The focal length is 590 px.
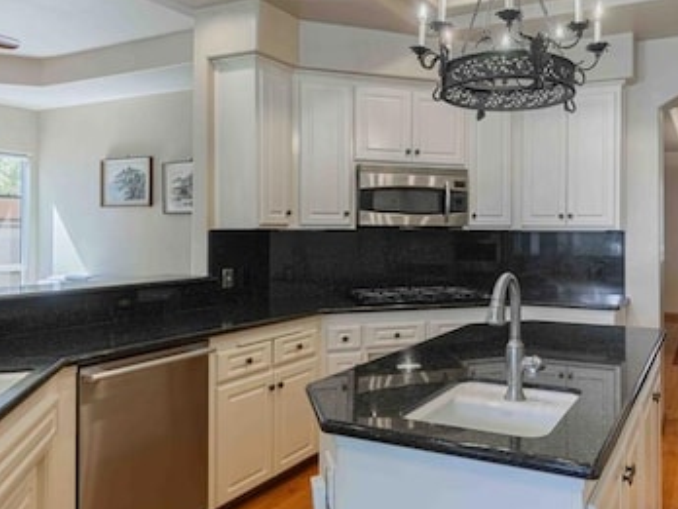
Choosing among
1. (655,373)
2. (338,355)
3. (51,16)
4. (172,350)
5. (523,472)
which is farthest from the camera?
(51,16)

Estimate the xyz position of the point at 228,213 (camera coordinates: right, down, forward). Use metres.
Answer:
(-0.61, -0.25, 3.61)

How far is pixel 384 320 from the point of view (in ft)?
11.9

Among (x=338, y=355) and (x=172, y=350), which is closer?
(x=172, y=350)

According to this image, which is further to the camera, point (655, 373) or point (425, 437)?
point (655, 373)

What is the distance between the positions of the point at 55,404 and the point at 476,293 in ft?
8.26

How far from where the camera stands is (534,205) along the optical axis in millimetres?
3958

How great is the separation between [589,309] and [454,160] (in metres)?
1.39

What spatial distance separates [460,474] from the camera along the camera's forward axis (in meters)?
1.27

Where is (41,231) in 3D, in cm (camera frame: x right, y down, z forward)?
(-318, -28, 722)

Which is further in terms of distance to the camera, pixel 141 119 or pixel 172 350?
pixel 141 119

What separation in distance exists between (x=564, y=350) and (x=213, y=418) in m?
1.64

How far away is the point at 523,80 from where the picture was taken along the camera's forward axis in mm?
2000

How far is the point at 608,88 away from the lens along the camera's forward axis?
363cm

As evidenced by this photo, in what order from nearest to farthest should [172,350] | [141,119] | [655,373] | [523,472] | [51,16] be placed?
1. [523,472]
2. [655,373]
3. [172,350]
4. [51,16]
5. [141,119]

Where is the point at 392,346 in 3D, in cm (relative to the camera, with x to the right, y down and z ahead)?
(35, 56, 366)

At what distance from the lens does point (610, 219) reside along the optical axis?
3.67m

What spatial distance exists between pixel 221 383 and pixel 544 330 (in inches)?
59.4

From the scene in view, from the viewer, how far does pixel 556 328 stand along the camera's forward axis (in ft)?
8.21

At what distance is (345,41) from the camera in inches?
149

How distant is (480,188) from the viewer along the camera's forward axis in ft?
13.4

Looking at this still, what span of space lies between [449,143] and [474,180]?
12.6 inches

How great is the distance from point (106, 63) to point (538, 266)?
13.9 feet
